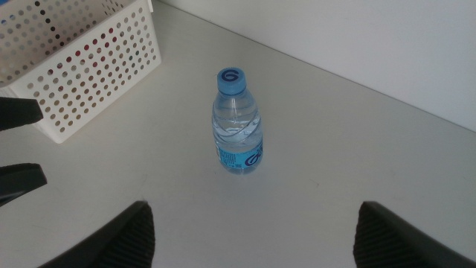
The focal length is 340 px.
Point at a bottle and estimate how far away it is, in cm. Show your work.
Position in the image: (239, 123)
Opposite edges: (212, 123), (260, 117)
Apparent size = sqrt((260 - 212)**2 + (123 - 117)**2) = 48 px
Physical size ~ 6.1 cm
Distance from the camera = focal length * physical size / apparent size = 340 * 6.1 / 48 = 43.2 cm
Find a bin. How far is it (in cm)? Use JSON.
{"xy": [82, 67], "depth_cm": 49.7}
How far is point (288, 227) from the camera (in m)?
0.43
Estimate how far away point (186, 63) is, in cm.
65.1
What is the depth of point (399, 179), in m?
0.47
